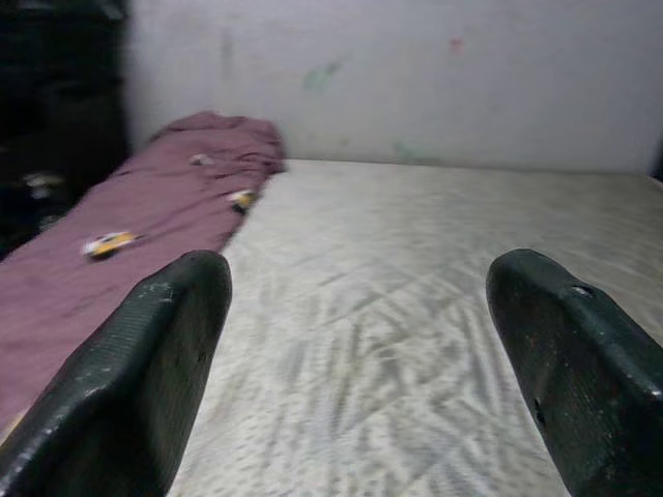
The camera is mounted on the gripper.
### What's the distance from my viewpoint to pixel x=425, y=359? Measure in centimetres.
about 65.2 centimetres

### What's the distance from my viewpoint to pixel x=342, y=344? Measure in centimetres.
about 67.9 centimetres

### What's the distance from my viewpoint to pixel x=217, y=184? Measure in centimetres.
about 114.6 centimetres

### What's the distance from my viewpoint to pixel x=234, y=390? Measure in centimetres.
about 59.3 centimetres

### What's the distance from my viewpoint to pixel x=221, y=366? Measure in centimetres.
about 63.3 centimetres

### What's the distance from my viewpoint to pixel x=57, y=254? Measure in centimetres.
about 87.1 centimetres

